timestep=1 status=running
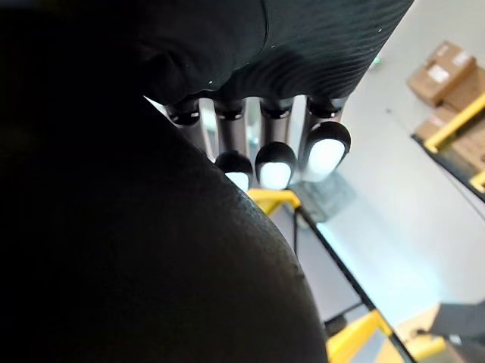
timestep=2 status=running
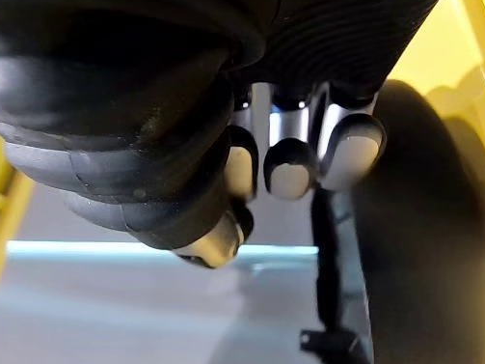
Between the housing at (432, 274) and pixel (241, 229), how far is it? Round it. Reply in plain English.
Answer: Looks like 8 centimeters.
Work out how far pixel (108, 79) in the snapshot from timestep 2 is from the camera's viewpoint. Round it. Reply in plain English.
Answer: About 5 centimeters from the camera.
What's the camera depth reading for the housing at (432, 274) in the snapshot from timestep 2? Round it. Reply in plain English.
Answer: Estimated at 12 centimeters.
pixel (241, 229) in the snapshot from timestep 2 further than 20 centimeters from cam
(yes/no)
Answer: No.
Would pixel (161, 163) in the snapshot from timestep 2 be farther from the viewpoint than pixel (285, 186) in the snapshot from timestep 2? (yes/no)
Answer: No.
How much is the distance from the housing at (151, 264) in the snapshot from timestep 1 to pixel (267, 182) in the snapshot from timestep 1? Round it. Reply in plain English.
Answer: Roughly 9 centimeters.
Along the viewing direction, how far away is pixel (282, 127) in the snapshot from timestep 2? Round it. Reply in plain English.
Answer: Around 13 centimeters.
